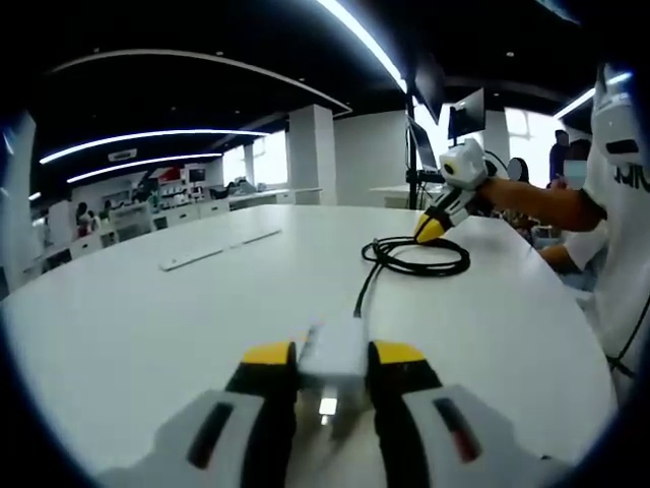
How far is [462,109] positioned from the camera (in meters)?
1.22

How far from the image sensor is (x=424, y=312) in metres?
0.18

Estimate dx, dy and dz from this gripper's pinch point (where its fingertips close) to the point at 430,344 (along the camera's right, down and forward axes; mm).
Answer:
(81, 28, 15)

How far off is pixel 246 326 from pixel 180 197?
6.39 meters

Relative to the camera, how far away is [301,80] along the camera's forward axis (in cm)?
289.7

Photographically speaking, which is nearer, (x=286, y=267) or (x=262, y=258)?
(x=286, y=267)

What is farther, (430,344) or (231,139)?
(231,139)

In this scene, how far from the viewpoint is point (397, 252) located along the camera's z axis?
1.120 feet

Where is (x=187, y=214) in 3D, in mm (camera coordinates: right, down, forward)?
(-1545, -319, 1958)

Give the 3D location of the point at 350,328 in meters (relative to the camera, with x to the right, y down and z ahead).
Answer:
(0.012, 0.047, 0.112)

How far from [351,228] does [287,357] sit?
17.76 inches

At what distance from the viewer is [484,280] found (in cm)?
22.0

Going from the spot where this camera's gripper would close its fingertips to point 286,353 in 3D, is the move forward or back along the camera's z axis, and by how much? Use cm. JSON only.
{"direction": "back", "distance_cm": 3.3}

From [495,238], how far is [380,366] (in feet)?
1.54

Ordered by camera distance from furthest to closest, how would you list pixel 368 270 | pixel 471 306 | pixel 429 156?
pixel 429 156 > pixel 368 270 > pixel 471 306

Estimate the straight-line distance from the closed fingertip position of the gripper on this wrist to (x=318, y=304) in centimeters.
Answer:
8.7

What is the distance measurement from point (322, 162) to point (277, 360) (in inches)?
183.05

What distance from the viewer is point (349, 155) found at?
209.16 inches

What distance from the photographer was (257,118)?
14.471ft

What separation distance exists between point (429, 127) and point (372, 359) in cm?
506.2

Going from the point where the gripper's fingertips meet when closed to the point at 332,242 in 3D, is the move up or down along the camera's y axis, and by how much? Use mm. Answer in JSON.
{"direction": "up", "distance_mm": 52}

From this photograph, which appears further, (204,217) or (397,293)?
(204,217)

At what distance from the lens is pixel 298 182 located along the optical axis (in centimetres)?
466.5

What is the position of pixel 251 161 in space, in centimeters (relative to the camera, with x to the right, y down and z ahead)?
(-245.0, -259.8, 612.6)

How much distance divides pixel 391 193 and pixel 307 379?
2236mm

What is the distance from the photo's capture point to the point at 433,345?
0.451 ft

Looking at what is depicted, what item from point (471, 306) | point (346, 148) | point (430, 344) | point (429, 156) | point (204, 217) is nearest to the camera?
point (430, 344)
